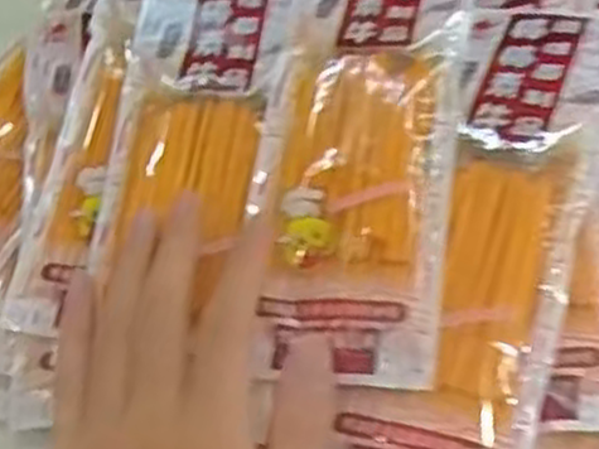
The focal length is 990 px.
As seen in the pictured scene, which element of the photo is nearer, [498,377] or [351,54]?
[498,377]

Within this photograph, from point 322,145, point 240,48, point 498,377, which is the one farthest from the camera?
point 240,48

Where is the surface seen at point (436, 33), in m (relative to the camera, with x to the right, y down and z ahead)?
(0.058, -0.081, 0.419)

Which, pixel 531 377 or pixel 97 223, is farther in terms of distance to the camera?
pixel 97 223

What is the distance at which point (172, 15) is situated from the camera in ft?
1.507

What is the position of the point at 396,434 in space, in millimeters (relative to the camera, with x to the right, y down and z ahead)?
(34, 73, 342)

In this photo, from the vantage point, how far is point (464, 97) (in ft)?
1.314

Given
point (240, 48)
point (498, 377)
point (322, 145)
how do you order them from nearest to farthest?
point (498, 377)
point (322, 145)
point (240, 48)

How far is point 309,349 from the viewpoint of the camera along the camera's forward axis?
1.105 ft

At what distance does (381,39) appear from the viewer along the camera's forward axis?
42.5cm

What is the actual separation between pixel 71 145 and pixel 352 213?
136 millimetres

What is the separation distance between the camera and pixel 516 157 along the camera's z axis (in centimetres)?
38.3

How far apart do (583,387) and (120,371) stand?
163 mm

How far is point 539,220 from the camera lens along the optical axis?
0.368 metres

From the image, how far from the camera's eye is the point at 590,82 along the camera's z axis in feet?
1.299

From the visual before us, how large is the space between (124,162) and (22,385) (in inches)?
4.00

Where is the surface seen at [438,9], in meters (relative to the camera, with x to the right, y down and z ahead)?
(0.060, -0.093, 0.429)

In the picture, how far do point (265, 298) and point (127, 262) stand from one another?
0.054 metres

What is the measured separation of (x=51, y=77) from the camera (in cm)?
49.1

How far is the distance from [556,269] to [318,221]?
0.299ft

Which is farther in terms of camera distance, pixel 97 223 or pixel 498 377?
pixel 97 223

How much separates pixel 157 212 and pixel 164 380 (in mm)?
78

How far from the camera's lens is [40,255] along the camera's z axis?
0.410 metres
